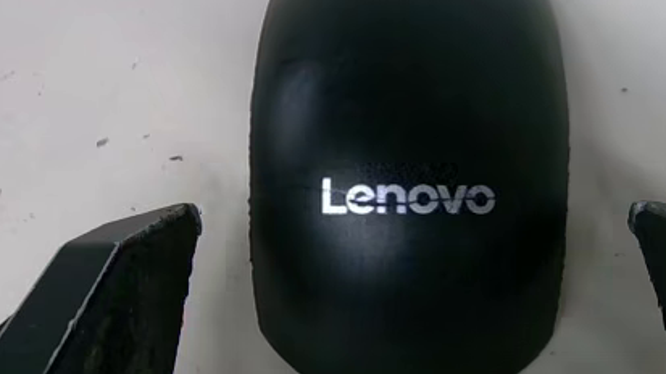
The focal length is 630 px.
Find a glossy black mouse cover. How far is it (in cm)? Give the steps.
Position in the image: (410, 131)
Endpoints: (250, 154), (566, 154)
Apparent size = 566 - 250 = 316 px
True size ≈ 5.2 cm
Distance from the camera = focal length × true size / apparent size = 630 × 5.2 / 316 = 10.4 cm
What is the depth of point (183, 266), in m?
0.100
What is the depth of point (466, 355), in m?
0.093
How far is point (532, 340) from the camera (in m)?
0.099
